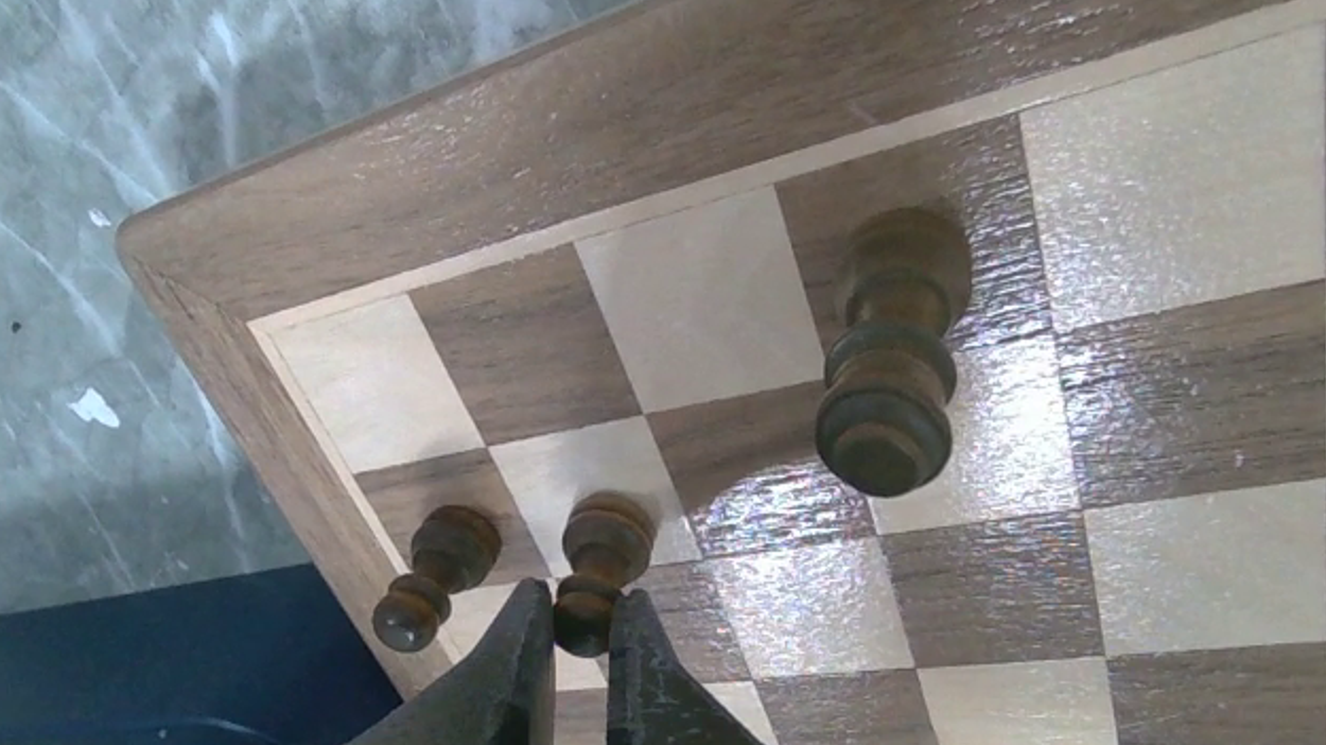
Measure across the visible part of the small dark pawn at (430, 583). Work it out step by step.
Physical span ≈ 2.9 cm
Edges: (389, 646), (478, 512)
Apparent span = √((478 − 389)² + (646 − 512)²) = 161 px
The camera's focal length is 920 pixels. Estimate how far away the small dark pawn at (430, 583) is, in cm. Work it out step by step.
Distance from the camera = focal length × physical span ÷ apparent span = 920 × 2.9 ÷ 161 = 16.6 cm
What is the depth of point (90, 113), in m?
0.17
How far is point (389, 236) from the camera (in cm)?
14.2
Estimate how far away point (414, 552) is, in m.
0.17
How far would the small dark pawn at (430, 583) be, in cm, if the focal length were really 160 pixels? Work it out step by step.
Distance from the camera = focal length × physical span ÷ apparent span = 160 × 2.9 ÷ 161 = 2.9 cm
